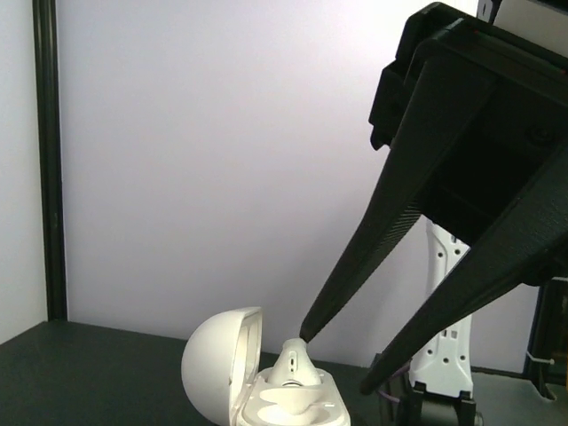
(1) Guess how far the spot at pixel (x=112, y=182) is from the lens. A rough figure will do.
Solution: The camera depth at the spot at pixel (x=112, y=182) is 824 mm.
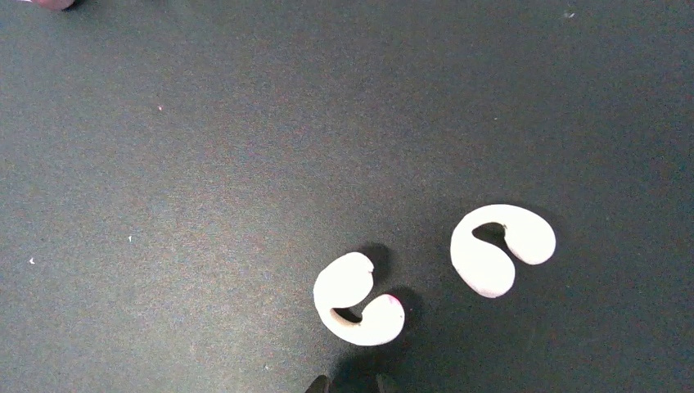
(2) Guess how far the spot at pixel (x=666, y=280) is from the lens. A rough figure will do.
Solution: The camera depth at the spot at pixel (x=666, y=280) is 99 mm.
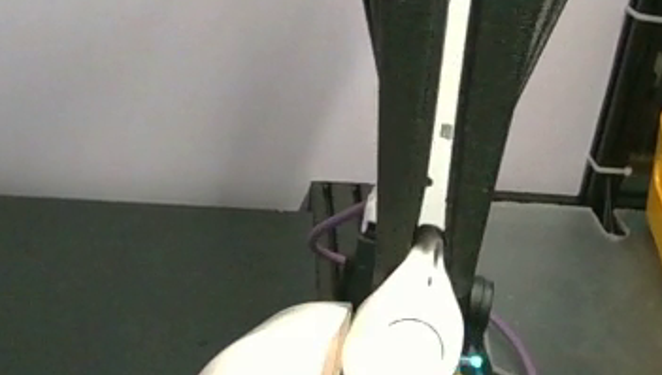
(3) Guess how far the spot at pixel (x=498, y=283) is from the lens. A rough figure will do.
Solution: The camera depth at the spot at pixel (x=498, y=283) is 700 mm.
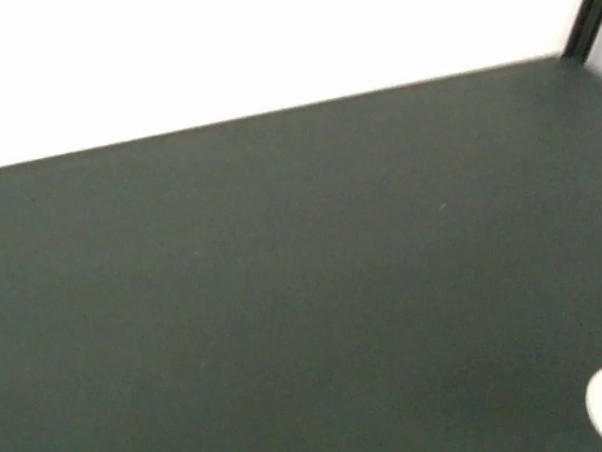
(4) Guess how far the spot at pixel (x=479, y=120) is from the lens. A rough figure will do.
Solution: The camera depth at the spot at pixel (x=479, y=120) is 689 mm.
